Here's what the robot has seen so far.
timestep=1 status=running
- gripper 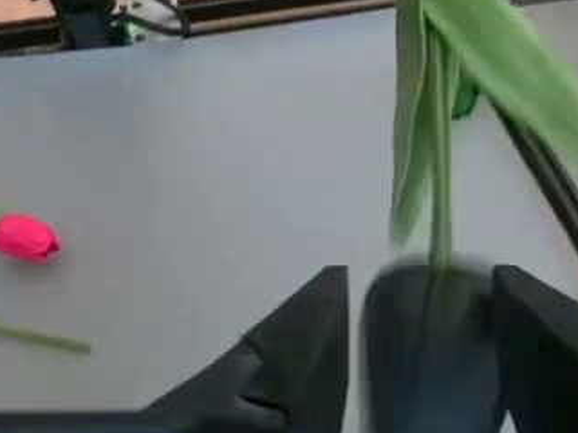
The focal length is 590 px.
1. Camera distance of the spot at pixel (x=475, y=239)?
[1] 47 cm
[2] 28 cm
1
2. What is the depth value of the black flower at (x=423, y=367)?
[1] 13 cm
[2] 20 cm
1
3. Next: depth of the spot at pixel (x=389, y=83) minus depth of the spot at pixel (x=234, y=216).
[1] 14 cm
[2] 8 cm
2
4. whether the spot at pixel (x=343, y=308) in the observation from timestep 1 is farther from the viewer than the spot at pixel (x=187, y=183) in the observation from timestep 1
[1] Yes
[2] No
2
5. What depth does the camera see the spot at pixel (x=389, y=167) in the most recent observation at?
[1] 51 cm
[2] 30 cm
1
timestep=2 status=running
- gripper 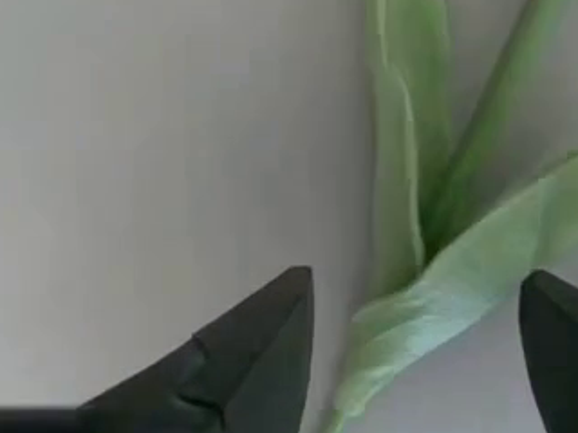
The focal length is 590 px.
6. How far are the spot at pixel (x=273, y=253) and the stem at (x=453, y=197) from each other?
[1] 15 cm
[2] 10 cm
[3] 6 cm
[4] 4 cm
4
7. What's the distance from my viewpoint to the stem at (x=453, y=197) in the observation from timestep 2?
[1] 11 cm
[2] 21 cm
1
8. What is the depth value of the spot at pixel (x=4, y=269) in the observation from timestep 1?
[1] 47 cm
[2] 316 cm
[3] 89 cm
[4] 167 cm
1
